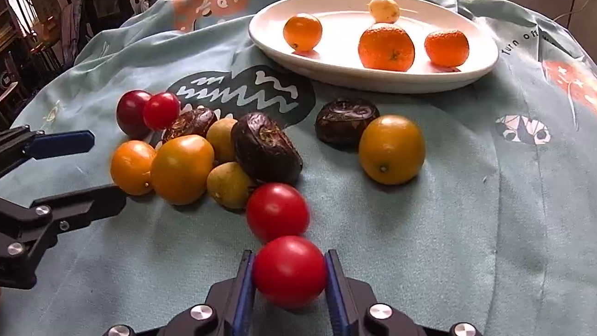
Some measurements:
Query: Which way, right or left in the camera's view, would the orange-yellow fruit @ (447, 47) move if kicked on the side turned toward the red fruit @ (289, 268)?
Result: Right
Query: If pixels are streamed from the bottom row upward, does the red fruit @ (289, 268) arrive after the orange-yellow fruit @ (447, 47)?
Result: No
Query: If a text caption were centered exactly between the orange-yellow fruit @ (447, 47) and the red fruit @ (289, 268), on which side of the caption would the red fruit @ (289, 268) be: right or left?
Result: Left
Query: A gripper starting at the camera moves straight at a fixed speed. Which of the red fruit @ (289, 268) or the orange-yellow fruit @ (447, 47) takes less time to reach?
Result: The red fruit
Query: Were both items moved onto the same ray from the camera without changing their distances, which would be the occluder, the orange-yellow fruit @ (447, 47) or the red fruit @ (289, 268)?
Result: The red fruit
